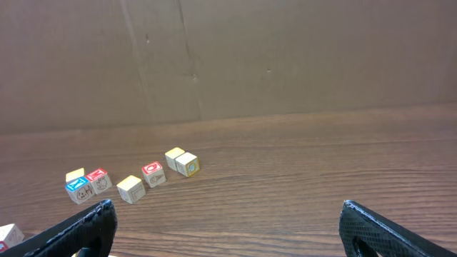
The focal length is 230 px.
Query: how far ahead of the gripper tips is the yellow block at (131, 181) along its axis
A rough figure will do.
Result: That'd be 24 centimeters.
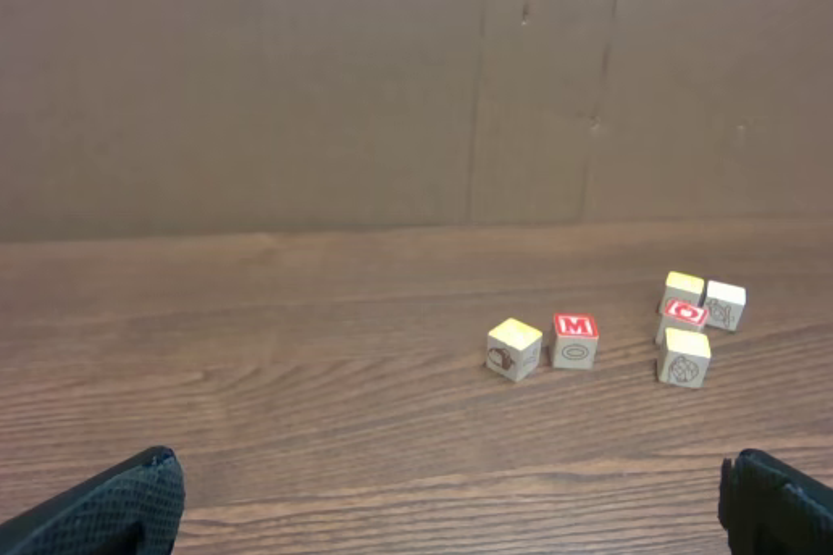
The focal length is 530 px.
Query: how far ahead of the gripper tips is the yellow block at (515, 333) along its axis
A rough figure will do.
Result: That'd be 26 centimeters.
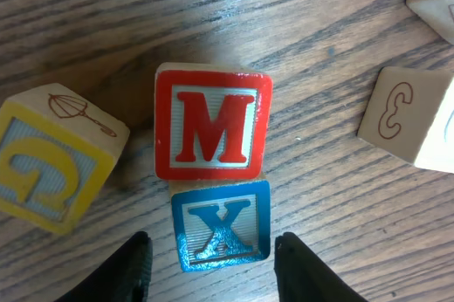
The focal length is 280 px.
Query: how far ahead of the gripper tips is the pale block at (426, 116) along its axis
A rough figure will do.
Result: That'd be 1 centimeter.
